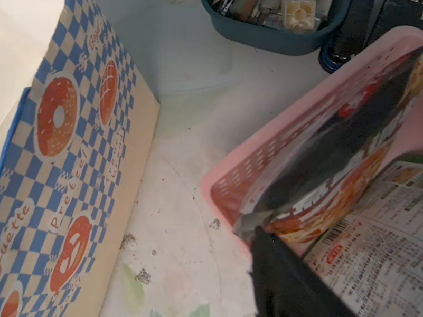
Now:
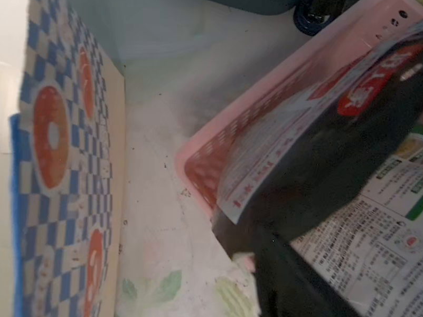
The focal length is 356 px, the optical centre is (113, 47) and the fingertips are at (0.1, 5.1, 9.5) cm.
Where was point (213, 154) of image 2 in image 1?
[240, 186]
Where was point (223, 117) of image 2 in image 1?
[248, 145]
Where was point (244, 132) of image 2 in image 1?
[269, 162]
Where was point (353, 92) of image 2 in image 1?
[352, 98]
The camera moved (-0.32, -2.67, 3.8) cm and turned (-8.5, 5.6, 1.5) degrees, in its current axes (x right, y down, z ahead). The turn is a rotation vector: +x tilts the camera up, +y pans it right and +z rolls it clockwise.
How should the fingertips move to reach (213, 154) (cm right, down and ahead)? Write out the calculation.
Same point in image 1: (240, 186)
Lens distortion: small, but non-square pixels can throw off triangulation
Estimated depth: about 34.3 cm
Right of the camera: about 9.6 cm
Down from the camera: about 9.6 cm
From the fingertips = (right, down, depth) - fingertips = (9.6, 9.6, 34.3) - (0.1, 5.1, 9.5) = (9.5, 4.5, 24.8) cm
Would closing now pinch that exact spot? no
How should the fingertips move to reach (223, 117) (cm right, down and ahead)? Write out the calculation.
Same point in image 1: (248, 145)
Lens distortion: small, but non-square pixels can throw off triangulation
Estimated depth: about 31.8 cm
Right of the camera: about 9.7 cm
Down from the camera: about 5.8 cm
From the fingertips = (right, down, depth) - fingertips = (9.7, 5.8, 31.8) - (0.1, 5.1, 9.5) = (9.6, 0.7, 22.3) cm
Would closing now pinch that exact spot? no
